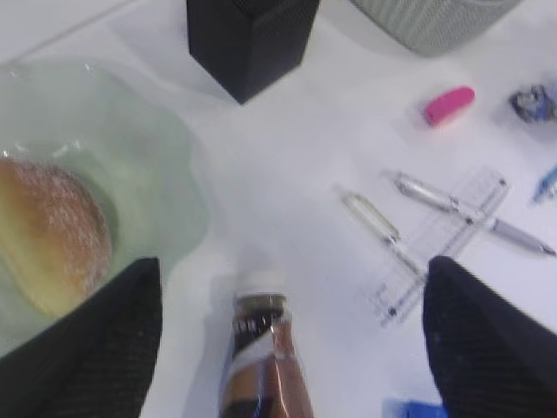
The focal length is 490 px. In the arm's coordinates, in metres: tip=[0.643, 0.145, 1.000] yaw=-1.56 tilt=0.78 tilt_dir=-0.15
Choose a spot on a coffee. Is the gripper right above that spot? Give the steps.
Coffee: at (264, 359)
Where the gripper would land: (240, 337)
Gap right in the image ≈ 0.014 m
Gap up in the image ≈ -0.012 m
Image right, in the arm's axes = (cos(yaw), sin(yaw)) = (cos(-1.56), sin(-1.56)) = (0.011, -1.000)
Image up, in the arm's axes = (-sin(yaw), cos(yaw)) = (1.000, 0.011)
Move = gap right * image right + gap up * image up = 0.014 * (0.011, -1.000) + (-0.012) * (1.000, 0.011) = (-0.012, -0.014) m
Goal = tip + move = (0.643, 0.145) + (-0.012, -0.014) = (0.631, 0.131) m
Length of the move = sqrt((-0.012)^2 + (-0.014)^2) = 0.018 m
Lined up (within 0.02 m)? 0.018 < 0.02, so yes
